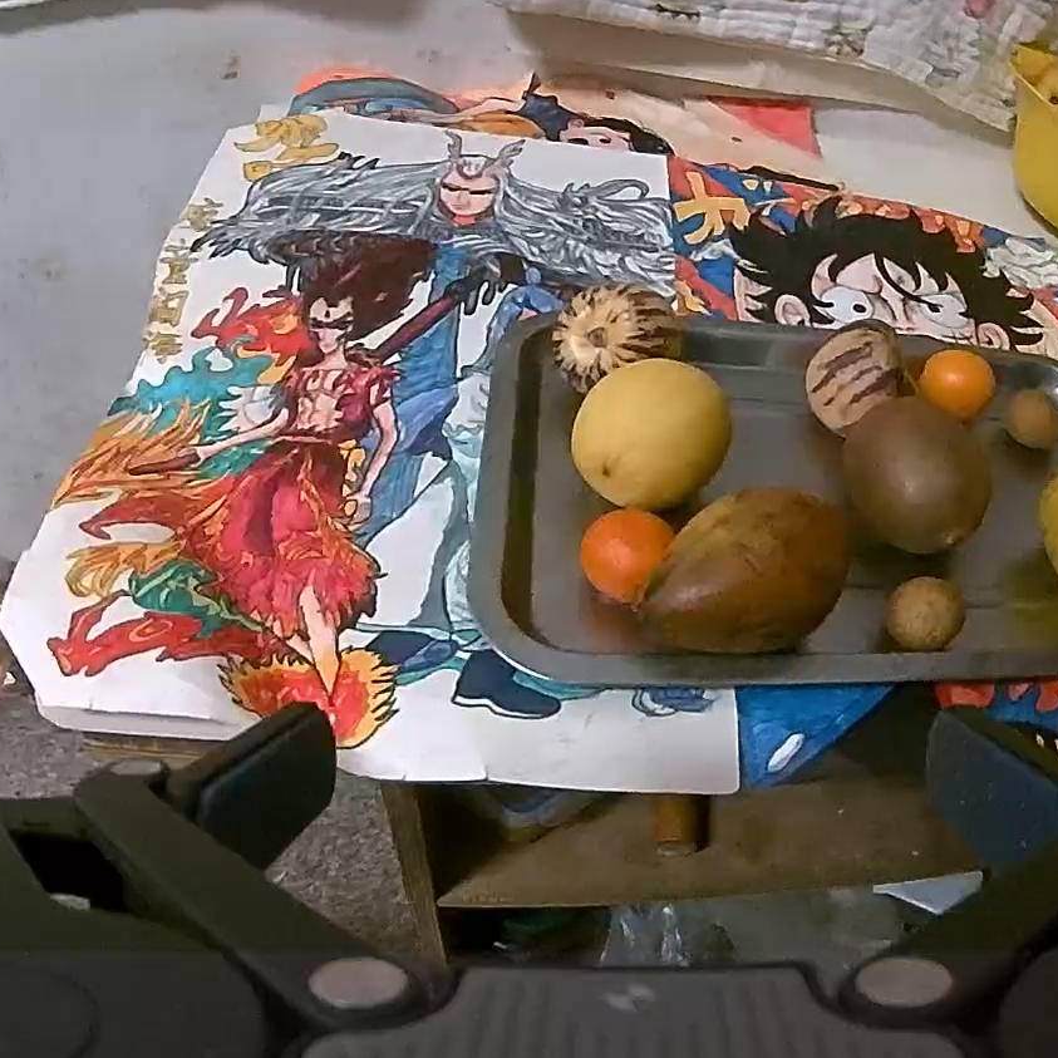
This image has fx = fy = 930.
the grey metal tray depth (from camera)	0.31 m
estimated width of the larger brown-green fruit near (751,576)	0.06 m
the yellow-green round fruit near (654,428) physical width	0.06 m
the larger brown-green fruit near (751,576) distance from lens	0.27 m
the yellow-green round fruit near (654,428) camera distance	0.32 m
